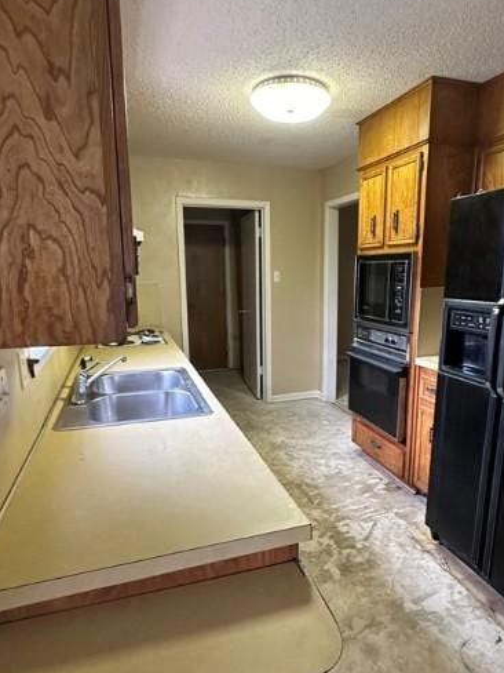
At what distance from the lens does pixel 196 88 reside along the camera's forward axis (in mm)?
2437

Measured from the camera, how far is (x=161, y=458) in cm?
131

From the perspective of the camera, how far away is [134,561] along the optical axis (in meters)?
0.86

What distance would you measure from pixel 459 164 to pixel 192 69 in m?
1.56

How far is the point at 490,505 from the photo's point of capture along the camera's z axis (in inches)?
67.9

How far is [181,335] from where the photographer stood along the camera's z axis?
426 centimetres

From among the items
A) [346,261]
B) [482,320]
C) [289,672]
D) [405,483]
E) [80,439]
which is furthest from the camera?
[346,261]

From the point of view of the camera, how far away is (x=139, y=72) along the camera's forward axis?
88.6 inches

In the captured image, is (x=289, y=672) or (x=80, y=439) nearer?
(x=289, y=672)

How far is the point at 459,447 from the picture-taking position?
1.90 m

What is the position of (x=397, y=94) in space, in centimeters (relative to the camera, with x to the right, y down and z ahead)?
(87, -142, 250)

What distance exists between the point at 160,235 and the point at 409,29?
2.79 meters

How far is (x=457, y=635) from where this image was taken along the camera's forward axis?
160cm

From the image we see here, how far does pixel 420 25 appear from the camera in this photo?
1774mm

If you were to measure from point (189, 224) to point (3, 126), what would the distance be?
16.4ft

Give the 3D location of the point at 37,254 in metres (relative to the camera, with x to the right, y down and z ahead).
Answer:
(-0.35, -0.13, 0.72)

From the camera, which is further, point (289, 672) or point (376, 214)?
point (376, 214)

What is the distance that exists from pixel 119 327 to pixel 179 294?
11.6 feet

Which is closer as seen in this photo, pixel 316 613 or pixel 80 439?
pixel 316 613

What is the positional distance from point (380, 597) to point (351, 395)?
1.54m

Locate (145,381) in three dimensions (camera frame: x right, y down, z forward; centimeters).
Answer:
(-57, 25, 228)

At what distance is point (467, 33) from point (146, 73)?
1.54 metres

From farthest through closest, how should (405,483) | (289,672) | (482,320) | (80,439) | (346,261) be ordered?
1. (346,261)
2. (405,483)
3. (482,320)
4. (80,439)
5. (289,672)
